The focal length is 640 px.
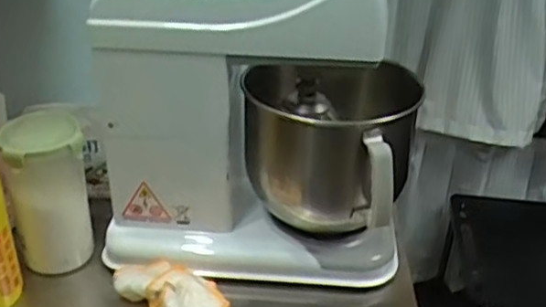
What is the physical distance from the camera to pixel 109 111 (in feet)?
2.837

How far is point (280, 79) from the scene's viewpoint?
33.55 inches

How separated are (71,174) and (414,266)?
64.69 inches

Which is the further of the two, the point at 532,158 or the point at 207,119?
the point at 532,158

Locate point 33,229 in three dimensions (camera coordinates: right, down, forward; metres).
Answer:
(-0.316, 0.101, 0.850)

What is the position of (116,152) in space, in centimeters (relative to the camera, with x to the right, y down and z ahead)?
(-20.7, -0.2, 85.2)

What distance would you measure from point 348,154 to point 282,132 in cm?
8.9

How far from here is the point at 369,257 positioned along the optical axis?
88.2 cm

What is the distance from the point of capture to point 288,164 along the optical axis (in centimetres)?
82.2

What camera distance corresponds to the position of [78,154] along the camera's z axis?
823 millimetres

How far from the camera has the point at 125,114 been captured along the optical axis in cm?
85.1

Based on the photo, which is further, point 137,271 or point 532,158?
point 532,158

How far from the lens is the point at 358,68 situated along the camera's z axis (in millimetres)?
761

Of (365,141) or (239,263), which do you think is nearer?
(365,141)

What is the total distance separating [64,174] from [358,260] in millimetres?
406

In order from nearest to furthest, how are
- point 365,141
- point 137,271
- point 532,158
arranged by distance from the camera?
point 365,141 < point 137,271 < point 532,158

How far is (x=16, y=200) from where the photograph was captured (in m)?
0.831

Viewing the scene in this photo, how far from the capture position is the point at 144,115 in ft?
2.791

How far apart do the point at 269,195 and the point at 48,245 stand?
1.000ft

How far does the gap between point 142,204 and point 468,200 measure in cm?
138.2

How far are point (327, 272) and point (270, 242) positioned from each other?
89mm

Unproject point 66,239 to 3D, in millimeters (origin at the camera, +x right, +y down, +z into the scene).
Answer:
(-282, 118, 877)

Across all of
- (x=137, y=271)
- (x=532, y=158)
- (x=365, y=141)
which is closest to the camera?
(x=365, y=141)
